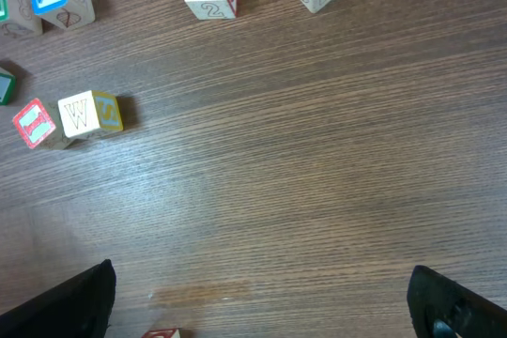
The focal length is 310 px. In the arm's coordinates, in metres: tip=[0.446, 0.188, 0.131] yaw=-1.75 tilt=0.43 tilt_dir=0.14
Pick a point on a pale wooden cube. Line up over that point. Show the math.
Pale wooden cube: pixel (69, 14)
Spot straight below the gripper: (288, 210)
Gap right in the picture ≈ -0.172 m
Gap up in the picture ≈ 0.153 m
Picture right, in the arm's axes = (cos(yaw), sin(yaw)) = (cos(-1.75), sin(-1.75)) = (-0.178, -0.984)
Picture up, in the arm's axes = (-sin(yaw), cos(yaw)) = (0.984, -0.178)
Move = gap right × picture right + gap up × picture up = -0.172 × (-0.178, -0.984) + 0.153 × (0.984, -0.178) = (0.181, 0.142) m
Goal = tip + move = (0.446, 0.188) + (0.181, 0.142) = (0.627, 0.330) m
Distance to move = √(0.181² + 0.142²) = 0.230 m
Already lined up (within 0.02 m)? 0.230 ≥ 0.02, so no
